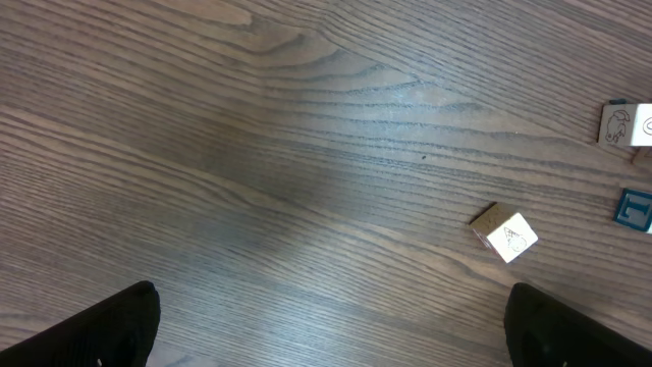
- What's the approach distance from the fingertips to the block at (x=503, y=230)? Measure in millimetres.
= 137
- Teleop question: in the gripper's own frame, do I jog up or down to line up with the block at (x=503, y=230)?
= down
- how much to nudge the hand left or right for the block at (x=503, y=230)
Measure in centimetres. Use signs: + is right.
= 13.3
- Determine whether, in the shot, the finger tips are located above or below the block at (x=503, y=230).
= below
